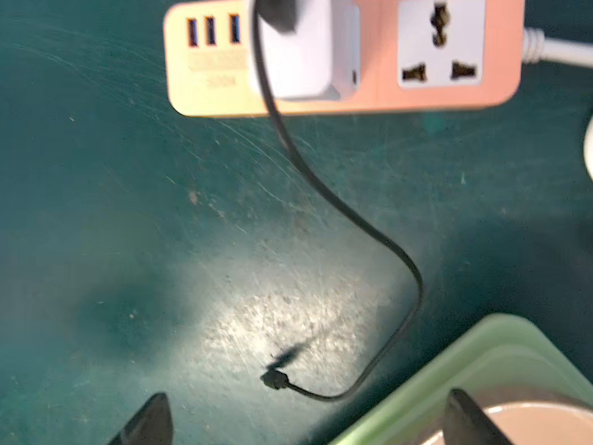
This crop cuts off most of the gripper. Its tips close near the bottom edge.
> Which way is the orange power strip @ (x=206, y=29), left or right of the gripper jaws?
Left.
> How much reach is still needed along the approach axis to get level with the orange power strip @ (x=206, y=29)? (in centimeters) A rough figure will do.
13 cm.
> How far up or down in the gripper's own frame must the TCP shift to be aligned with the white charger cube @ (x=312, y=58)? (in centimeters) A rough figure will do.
7 cm up.
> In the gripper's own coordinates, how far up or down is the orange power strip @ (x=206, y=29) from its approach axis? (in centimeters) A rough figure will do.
8 cm up.
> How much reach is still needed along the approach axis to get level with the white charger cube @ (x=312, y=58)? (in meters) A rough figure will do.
0.07 m.
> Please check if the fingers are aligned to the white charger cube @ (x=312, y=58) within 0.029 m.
No.
